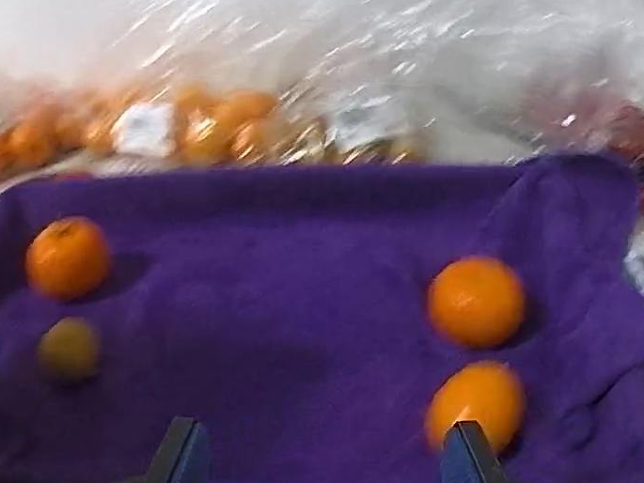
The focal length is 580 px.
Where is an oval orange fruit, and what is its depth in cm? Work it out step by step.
Location: (477, 301)
Edges: (428, 302), (525, 302)
Apparent span = 525 − 428 = 97 px
Actual span ≈ 4.1 cm
Depth = focal length × actual span ÷ apparent span = 580 × 4.1 ÷ 97 = 24.5 cm
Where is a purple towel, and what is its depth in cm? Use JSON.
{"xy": [262, 304], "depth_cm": 27.3}
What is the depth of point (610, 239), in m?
0.287
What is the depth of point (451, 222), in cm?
30.4
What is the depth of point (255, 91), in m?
0.404
